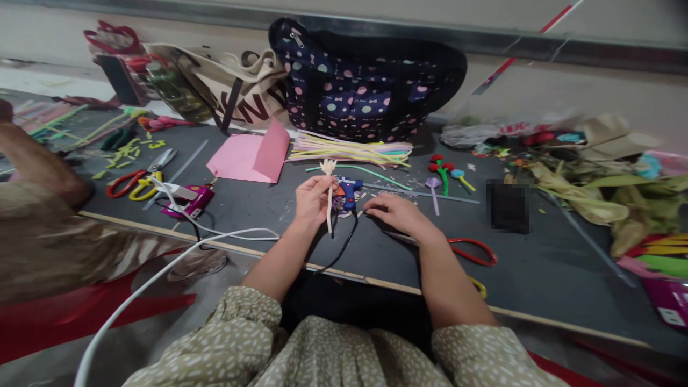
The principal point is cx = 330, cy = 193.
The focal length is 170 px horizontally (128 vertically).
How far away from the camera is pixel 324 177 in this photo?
11.48 inches

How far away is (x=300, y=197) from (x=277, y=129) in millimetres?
270

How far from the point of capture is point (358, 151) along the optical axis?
0.45 m

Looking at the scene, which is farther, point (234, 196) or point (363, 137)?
point (363, 137)

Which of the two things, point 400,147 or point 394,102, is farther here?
point 400,147

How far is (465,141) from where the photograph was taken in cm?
48.0

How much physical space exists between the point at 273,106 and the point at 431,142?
49.1 centimetres

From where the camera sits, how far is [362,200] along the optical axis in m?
0.41

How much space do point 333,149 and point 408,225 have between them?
11.90 inches

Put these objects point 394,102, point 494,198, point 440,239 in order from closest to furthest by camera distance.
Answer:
point 440,239, point 394,102, point 494,198

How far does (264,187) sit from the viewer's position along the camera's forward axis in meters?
0.43

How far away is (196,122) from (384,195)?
25.96 inches

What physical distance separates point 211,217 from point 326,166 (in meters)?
0.32

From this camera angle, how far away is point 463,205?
1.386 ft

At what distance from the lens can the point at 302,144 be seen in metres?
0.44

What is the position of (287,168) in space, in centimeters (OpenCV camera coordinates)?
(-11.6, -9.0, 46.2)

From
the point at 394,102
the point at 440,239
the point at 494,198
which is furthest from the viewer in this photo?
the point at 494,198

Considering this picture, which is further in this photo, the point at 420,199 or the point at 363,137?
the point at 363,137

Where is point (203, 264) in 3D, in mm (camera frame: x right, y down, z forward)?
(-615, 459, 825)

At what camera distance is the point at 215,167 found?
0.46m

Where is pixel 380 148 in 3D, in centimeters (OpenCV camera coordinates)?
(13.2, -15.7, 44.9)

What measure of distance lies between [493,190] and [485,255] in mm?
203

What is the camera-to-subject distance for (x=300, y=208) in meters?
0.30
